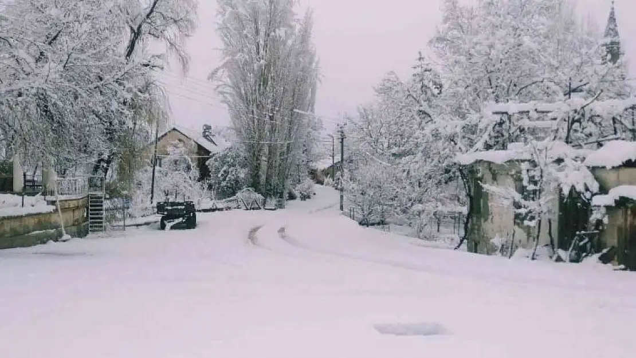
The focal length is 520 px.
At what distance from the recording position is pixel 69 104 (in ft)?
39.0

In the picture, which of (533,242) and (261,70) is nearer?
(533,242)

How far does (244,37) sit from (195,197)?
12.0 metres

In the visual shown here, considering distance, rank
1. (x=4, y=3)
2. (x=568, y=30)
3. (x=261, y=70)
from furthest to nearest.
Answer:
(x=261, y=70)
(x=568, y=30)
(x=4, y=3)

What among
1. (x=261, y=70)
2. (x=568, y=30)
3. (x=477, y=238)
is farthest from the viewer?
(x=261, y=70)

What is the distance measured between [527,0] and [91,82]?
58.0ft

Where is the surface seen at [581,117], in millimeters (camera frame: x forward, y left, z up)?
(14352, -7311, 1699)

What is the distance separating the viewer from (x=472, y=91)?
20.5m

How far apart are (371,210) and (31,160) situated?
1945 cm

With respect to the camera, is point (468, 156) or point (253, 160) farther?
point (253, 160)

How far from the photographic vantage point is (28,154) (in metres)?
12.0

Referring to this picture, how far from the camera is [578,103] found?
13633 mm

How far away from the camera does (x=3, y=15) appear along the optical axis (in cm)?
1079

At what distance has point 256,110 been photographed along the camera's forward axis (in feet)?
120

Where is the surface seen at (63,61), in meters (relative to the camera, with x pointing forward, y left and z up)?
(11.19, 5.50, 2.55)

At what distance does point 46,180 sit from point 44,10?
7.90 meters

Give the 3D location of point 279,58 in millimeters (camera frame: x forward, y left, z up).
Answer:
(36938, 2717, 8622)

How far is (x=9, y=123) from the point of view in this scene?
11.3 m

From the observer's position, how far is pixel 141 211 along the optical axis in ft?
93.2

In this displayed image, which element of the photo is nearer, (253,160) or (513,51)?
(513,51)

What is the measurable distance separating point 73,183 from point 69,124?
7.41m

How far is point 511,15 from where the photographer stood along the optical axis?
2073 cm

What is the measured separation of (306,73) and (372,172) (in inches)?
527
